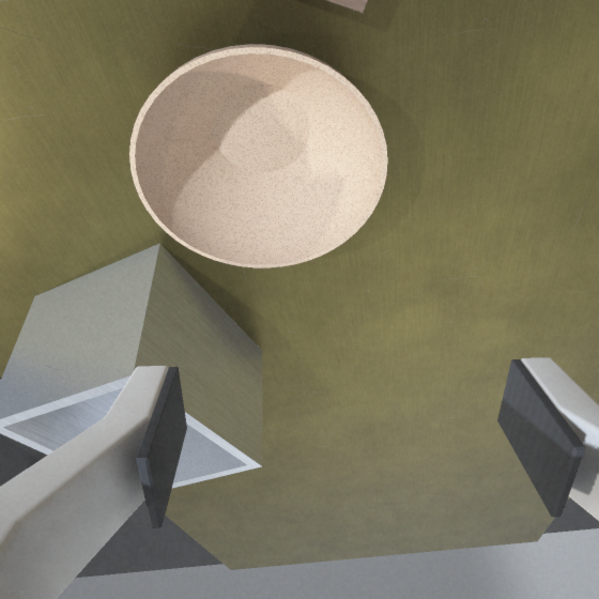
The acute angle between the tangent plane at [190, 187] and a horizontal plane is 50°.
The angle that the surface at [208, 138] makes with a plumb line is 50°.
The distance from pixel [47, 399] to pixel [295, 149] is 20.1 cm.
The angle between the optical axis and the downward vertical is 49°.
